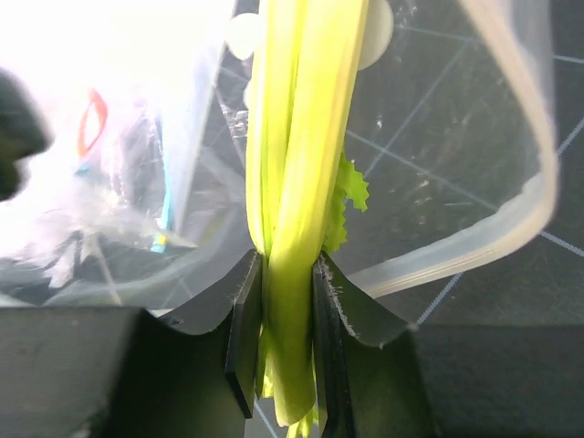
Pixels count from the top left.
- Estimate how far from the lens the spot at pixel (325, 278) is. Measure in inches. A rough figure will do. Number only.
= 4
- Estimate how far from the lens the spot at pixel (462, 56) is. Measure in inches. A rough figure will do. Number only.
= 11
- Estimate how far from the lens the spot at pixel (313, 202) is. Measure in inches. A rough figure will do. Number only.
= 5
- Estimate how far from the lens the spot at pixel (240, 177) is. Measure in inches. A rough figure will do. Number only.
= 15
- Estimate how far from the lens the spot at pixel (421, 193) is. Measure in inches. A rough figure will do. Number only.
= 10
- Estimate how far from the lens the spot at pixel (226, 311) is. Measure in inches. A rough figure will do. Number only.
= 3
